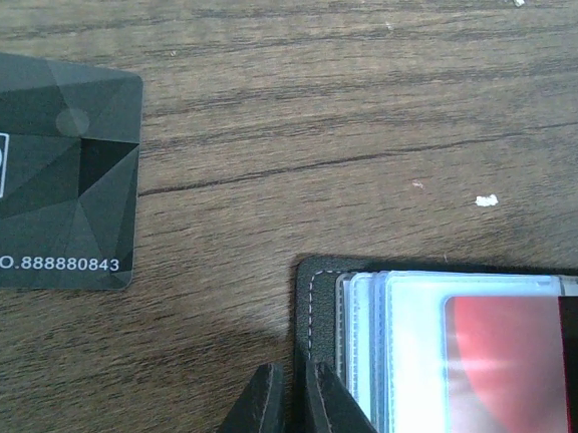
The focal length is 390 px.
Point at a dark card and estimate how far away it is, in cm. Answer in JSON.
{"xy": [54, 125], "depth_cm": 9.1}
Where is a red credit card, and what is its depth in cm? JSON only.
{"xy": [527, 358], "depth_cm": 10.6}
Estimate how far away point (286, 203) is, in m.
0.10
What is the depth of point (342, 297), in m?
0.10
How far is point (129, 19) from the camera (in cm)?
9.9
